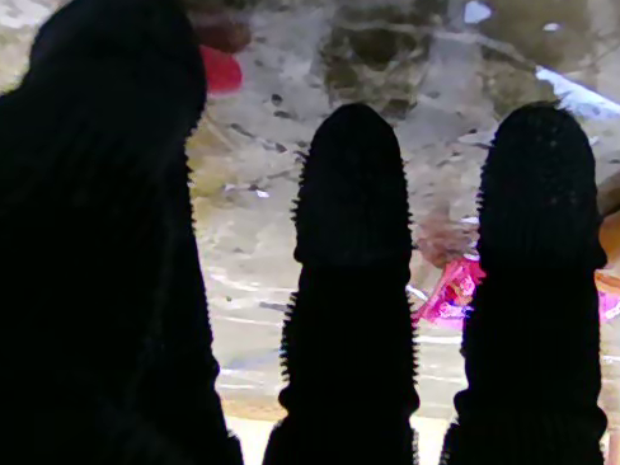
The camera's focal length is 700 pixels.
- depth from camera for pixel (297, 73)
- 0.113 metres
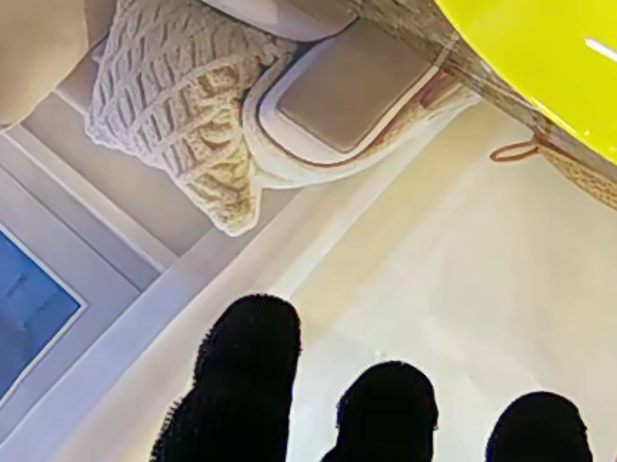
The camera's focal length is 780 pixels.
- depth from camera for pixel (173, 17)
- 0.701 metres
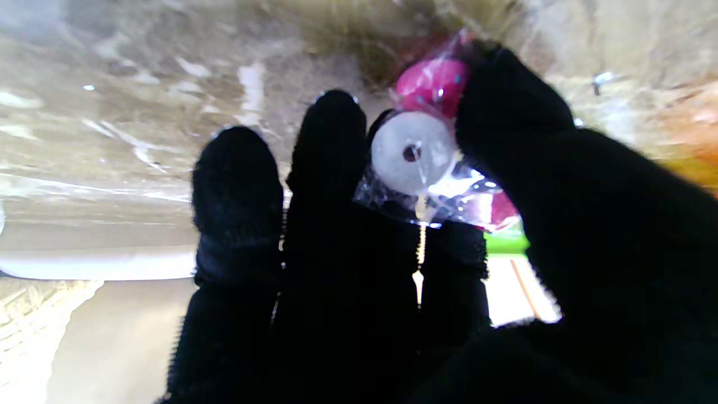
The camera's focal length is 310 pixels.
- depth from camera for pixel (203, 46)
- 0.073 metres
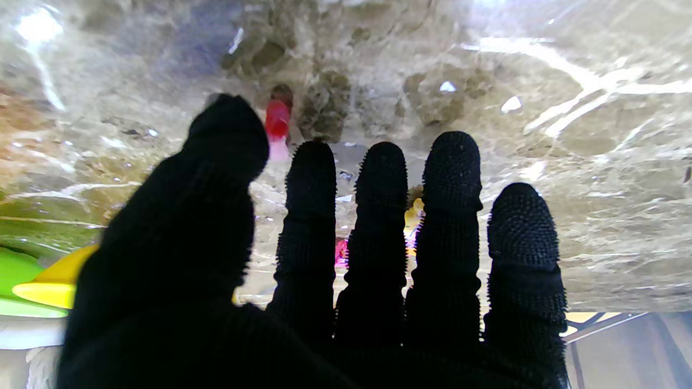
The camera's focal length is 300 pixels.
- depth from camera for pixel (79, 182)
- 0.158 metres
